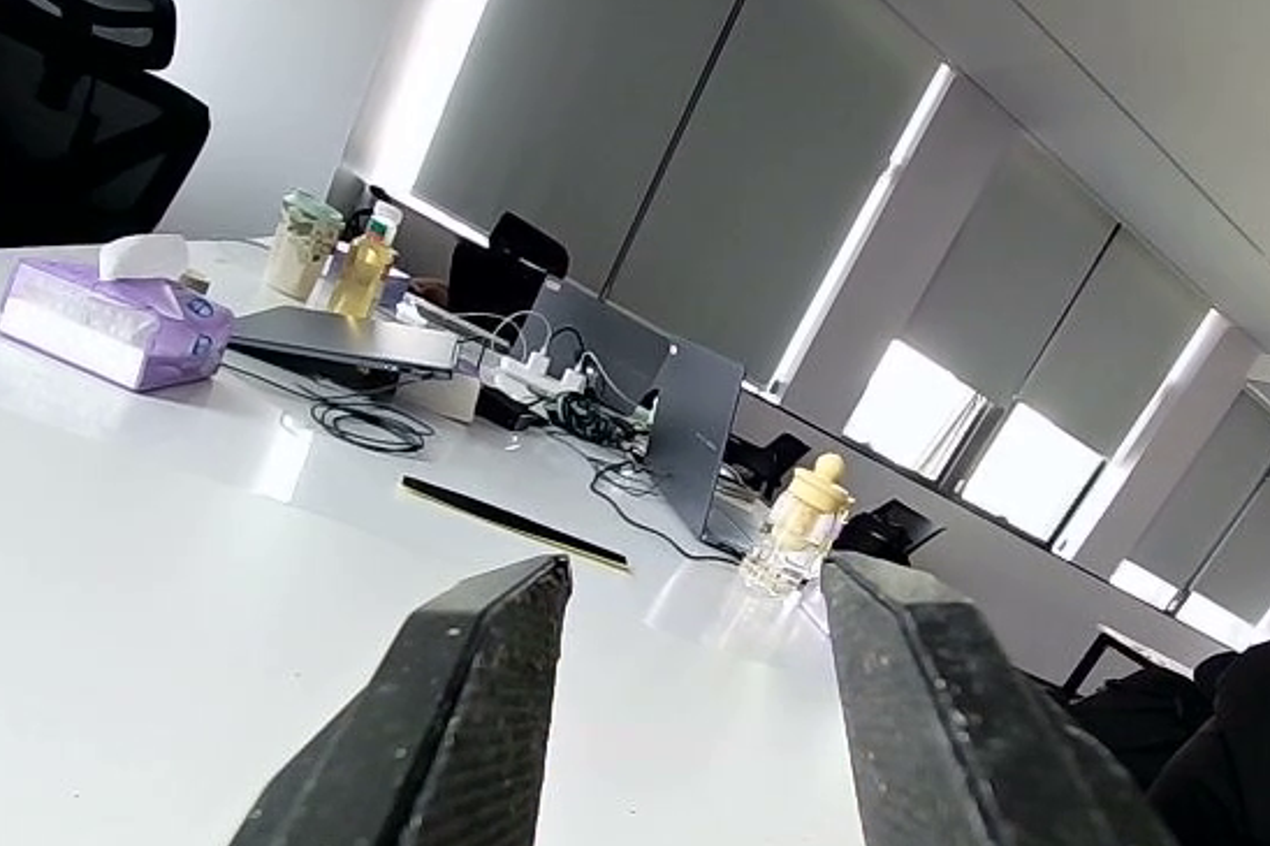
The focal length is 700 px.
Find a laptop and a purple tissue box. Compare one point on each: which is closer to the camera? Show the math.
Laptop: pixel (696, 378), depth ≈ 100.5 cm
Purple tissue box: pixel (135, 332), depth ≈ 49.5 cm
Comparison: 49.5 < 100.5
Answer: purple tissue box
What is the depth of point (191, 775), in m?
0.24
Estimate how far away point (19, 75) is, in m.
1.19
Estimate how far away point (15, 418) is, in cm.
39.3
